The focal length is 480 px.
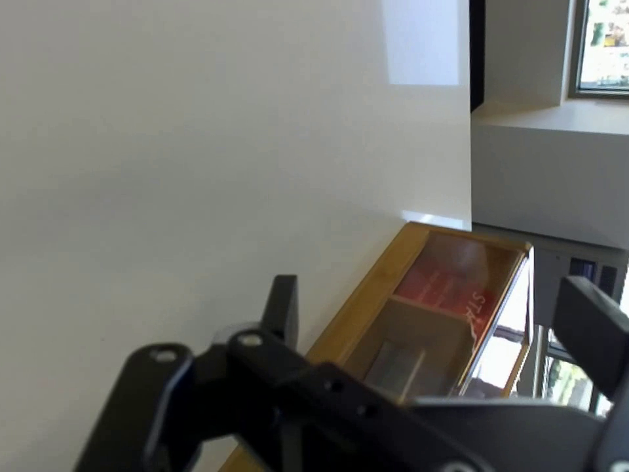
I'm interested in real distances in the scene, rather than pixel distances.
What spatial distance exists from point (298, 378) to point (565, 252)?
8.279ft

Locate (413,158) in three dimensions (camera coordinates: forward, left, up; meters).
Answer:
(0.362, -0.075, 0.059)

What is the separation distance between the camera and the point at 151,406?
9.4 cm

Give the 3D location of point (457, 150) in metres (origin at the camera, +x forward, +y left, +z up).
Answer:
(0.432, -0.130, 0.078)

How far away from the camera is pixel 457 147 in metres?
0.431

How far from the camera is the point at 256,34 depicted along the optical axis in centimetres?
21.5

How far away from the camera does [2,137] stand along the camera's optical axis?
146 mm

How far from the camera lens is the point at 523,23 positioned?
2.038 m

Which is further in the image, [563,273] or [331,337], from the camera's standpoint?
[563,273]

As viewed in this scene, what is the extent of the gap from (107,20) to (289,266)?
147 mm

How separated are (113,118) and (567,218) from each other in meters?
2.375

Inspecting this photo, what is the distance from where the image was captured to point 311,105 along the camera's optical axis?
25.5 centimetres

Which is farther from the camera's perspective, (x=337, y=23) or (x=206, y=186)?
(x=337, y=23)

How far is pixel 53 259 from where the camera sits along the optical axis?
16.4 centimetres

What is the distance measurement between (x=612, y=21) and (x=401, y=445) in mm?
2473

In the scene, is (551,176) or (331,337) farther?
(551,176)

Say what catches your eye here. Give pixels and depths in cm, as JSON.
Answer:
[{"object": "lid", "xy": [510, 308], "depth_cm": 33.2}, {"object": "rack", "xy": [360, 291], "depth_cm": 33.3}]

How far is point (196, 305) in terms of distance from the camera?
21.9 cm
